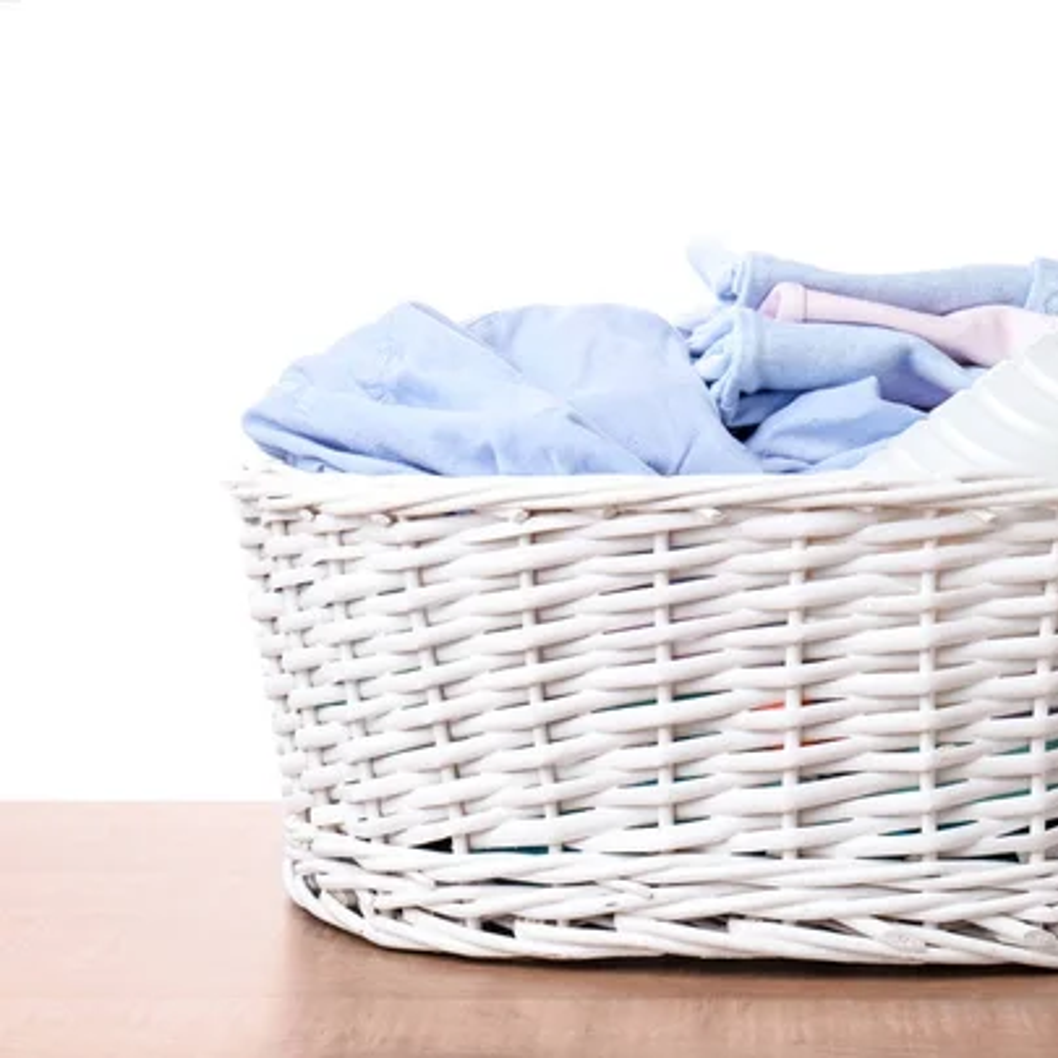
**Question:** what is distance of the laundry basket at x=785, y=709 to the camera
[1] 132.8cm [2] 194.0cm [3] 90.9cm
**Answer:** 1

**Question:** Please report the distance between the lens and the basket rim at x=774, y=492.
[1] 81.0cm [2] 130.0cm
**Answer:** 2

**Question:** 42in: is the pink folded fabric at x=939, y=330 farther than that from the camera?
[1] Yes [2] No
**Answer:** 1

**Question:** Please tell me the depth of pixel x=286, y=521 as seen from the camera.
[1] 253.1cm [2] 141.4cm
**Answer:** 2

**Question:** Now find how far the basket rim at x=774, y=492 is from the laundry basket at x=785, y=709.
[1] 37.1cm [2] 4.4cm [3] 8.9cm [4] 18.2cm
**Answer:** 3

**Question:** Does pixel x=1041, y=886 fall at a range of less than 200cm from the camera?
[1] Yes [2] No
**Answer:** 1

